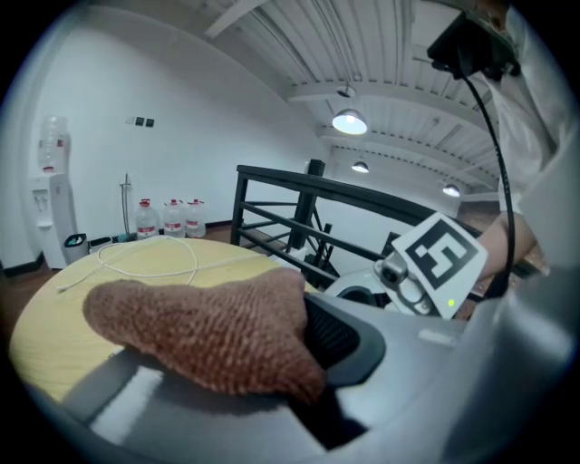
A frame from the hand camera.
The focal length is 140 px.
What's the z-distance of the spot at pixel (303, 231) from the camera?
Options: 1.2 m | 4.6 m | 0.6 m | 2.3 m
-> 0.6 m
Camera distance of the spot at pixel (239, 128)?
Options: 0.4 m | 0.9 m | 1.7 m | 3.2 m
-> 1.7 m
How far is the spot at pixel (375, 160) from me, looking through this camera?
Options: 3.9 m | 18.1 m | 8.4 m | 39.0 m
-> 3.9 m
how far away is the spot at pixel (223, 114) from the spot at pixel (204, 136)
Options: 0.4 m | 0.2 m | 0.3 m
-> 0.4 m
